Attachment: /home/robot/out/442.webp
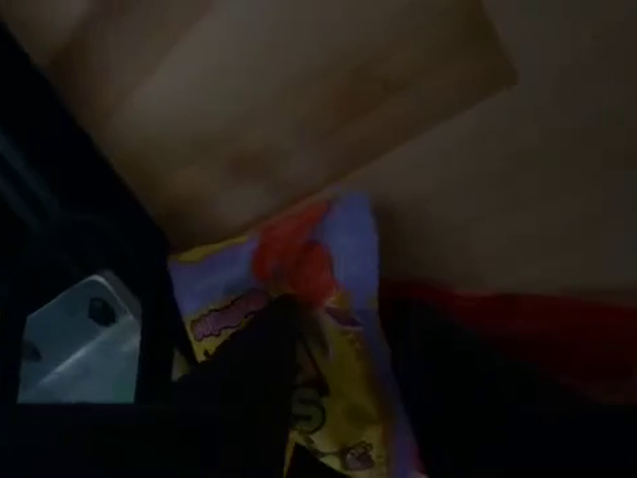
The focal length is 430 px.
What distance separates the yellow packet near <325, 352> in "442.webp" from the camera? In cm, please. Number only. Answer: 9.8
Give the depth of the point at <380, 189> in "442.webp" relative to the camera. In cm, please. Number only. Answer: 9.3
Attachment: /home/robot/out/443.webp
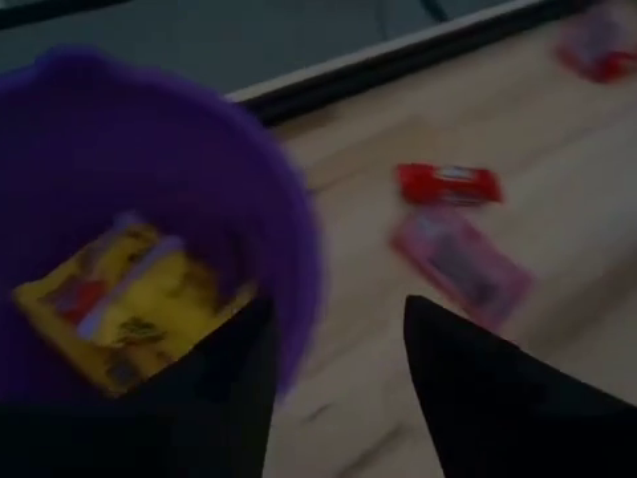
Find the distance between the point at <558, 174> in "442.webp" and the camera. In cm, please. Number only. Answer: 7.9
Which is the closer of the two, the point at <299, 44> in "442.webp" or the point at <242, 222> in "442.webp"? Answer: point at <299, 44> in "442.webp"
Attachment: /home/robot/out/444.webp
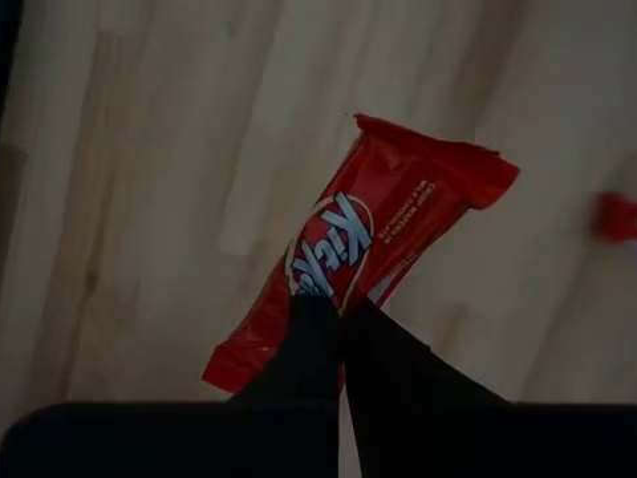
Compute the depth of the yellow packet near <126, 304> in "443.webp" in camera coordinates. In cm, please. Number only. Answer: 21.0
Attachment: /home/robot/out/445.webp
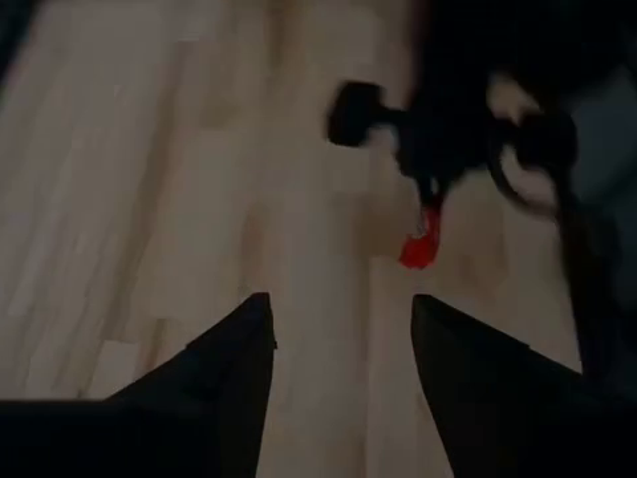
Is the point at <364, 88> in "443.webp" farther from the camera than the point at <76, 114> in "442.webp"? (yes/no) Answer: Yes
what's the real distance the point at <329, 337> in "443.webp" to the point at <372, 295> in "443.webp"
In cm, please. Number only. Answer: 4.6
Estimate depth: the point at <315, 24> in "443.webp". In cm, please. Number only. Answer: 155.1
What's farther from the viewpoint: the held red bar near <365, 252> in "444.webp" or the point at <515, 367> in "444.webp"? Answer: point at <515, 367> in "444.webp"
